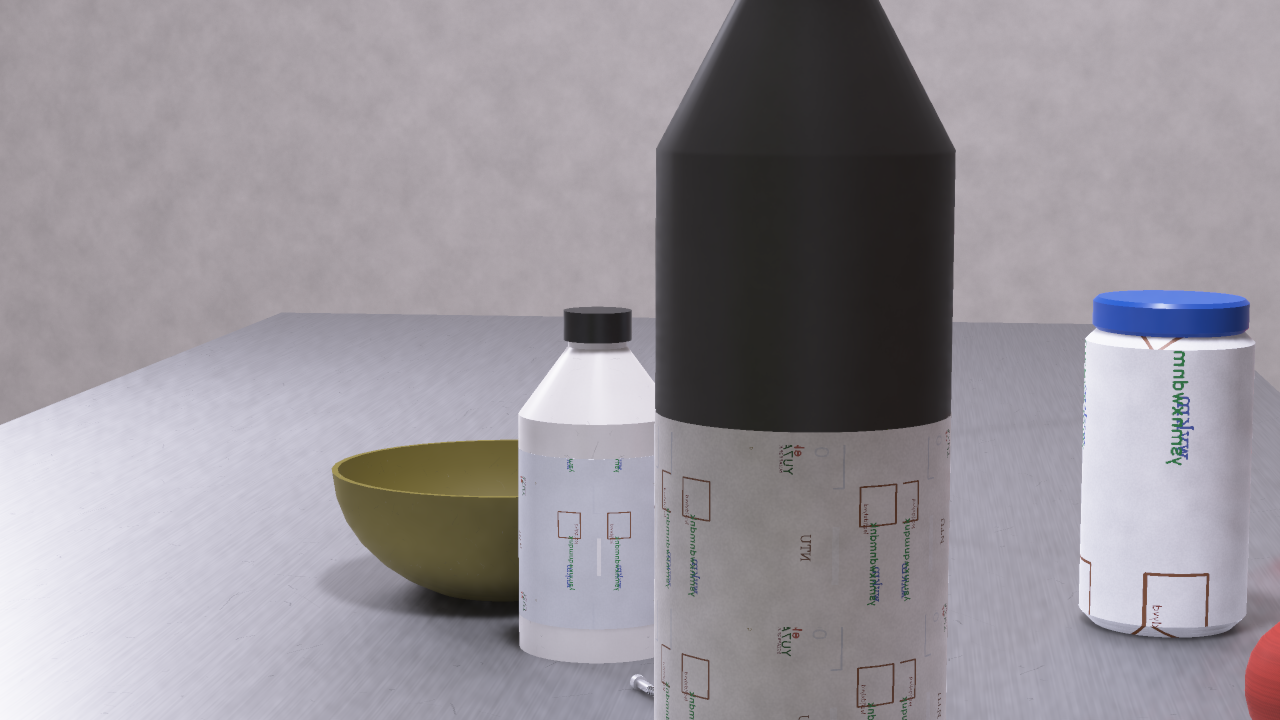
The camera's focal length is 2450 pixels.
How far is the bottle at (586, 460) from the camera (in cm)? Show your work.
True size ≈ 15.3 cm
Edges: (586, 307), (586, 662)
Size in the image = 662 - 307 = 355 px
Depth = focal length × true size / size in the image = 2450 × 15.3 / 355 = 105.6 cm
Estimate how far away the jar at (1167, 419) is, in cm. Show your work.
True size ≈ 15.6 cm
Edges: (1161, 636), (1171, 290)
Size in the image = √((1171 - 1161)² + (636 - 290)²) = 346 px
Depth = focal length × true size / size in the image = 2450 × 15.6 / 346 = 110.5 cm
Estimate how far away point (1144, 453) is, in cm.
109.2
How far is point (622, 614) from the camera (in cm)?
105.4
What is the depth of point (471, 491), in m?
1.278
